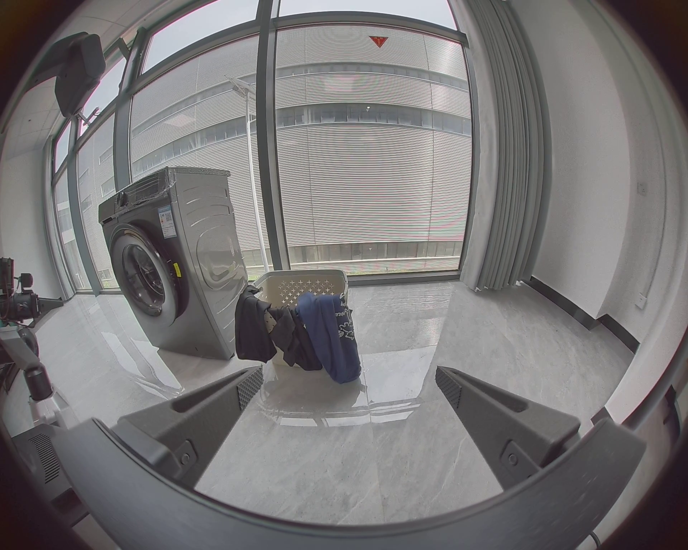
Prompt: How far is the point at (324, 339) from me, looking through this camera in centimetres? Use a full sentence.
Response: The point at (324, 339) sits 58.7 cm from the camera.

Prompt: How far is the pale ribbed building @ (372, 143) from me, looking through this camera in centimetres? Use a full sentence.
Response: The pale ribbed building @ (372, 143) sits 107.5 cm from the camera.

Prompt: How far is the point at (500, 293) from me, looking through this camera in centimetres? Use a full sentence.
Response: The point at (500, 293) sits 119.7 cm from the camera.

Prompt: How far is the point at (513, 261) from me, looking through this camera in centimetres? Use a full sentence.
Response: The point at (513, 261) sits 112.2 cm from the camera.

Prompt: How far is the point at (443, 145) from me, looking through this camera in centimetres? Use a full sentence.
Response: The point at (443, 145) sits 108.1 cm from the camera.

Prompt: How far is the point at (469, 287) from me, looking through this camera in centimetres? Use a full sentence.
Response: The point at (469, 287) sits 131.0 cm from the camera.

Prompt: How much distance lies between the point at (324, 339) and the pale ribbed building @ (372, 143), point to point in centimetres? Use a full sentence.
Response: The pale ribbed building @ (372, 143) lies at a distance from the point at (324, 339) of about 122.2 cm.

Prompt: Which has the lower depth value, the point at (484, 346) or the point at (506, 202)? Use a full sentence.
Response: Between the point at (506, 202) and the point at (484, 346), the nearer to the camera turns out to be the point at (484, 346).

